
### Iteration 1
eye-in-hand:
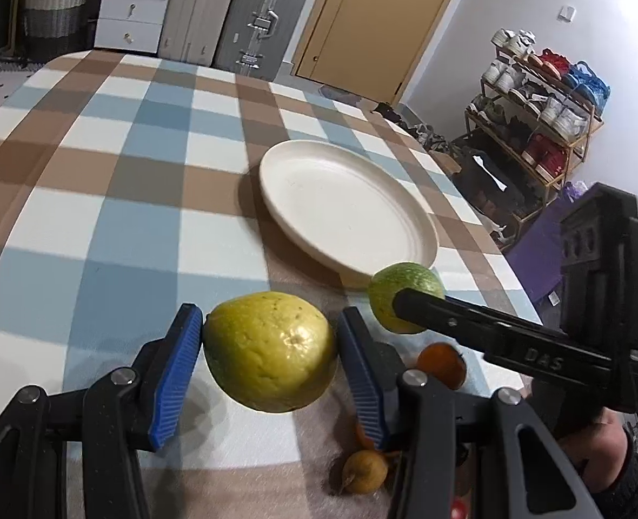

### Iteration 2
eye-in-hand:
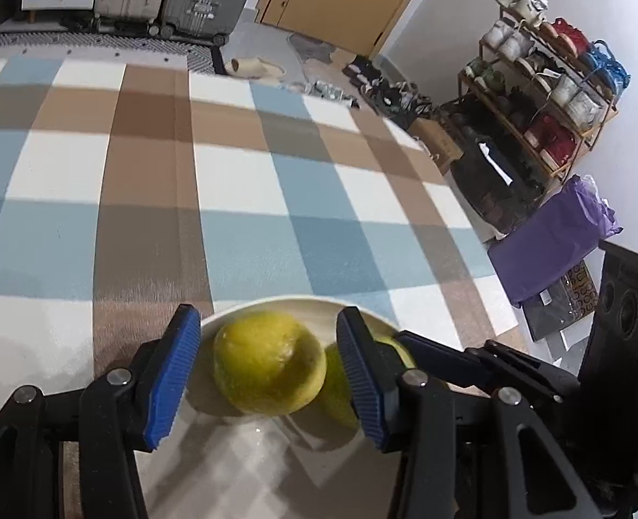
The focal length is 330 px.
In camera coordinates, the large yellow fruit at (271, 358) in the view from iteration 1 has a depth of 10.4 cm.

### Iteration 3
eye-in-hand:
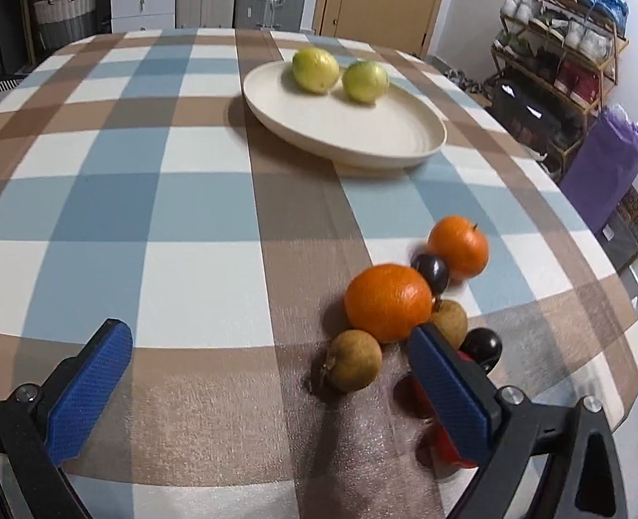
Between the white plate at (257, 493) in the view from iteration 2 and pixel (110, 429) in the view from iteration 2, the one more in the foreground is pixel (110, 429) in the view from iteration 2.
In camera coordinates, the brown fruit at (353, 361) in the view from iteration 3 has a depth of 13.5 cm.
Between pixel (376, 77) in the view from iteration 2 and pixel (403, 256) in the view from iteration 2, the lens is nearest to pixel (403, 256) in the view from iteration 2.
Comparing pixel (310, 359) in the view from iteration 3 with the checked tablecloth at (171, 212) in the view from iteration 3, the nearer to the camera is pixel (310, 359) in the view from iteration 3.
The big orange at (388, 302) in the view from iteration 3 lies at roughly 14.5 cm from the camera.
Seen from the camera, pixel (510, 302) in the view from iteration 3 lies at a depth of 20.7 cm.
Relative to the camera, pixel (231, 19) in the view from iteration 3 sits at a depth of 133.4 cm.
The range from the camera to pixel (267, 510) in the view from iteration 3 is 10.7 cm.
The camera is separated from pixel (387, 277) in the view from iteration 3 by 15.2 cm.
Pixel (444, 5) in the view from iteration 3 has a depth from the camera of 188.3 cm.
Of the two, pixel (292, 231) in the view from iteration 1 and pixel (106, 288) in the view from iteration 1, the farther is pixel (292, 231) in the view from iteration 1.
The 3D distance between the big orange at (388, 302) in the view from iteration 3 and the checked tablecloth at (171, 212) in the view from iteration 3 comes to 13.9 cm.
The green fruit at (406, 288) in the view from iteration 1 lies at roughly 20.5 cm from the camera.
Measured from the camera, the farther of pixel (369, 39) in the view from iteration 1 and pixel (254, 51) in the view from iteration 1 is pixel (369, 39) in the view from iteration 1.
